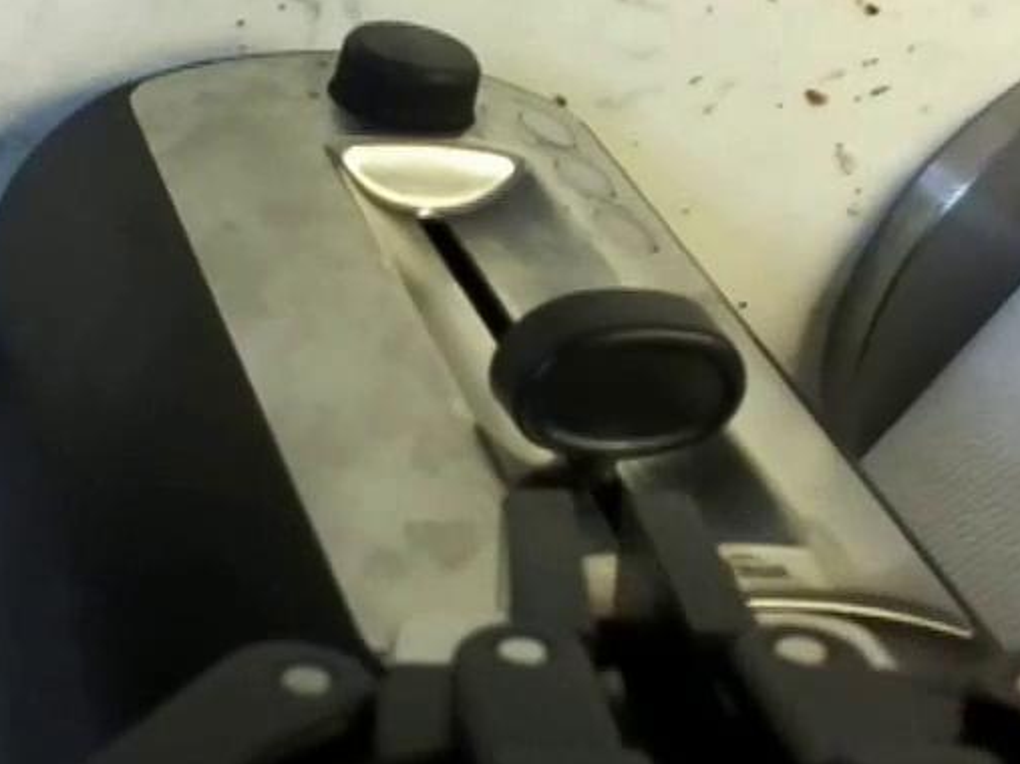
(1) Test: the round black knob at (407, 73) width greater than 50 mm?
Solution: no
